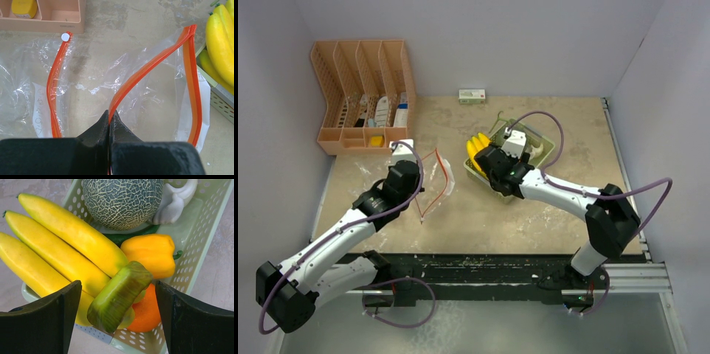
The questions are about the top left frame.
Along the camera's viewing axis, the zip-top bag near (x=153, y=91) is 12.9 inches out.
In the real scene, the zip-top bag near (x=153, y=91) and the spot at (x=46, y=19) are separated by 11.6 inches, point to point.
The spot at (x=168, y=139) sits 12.1 inches from the camera.
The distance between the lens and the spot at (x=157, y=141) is 12.1 inches.
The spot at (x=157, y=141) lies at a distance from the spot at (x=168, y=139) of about 0.9 inches.
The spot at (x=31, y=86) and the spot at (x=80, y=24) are 6.8 inches apart.
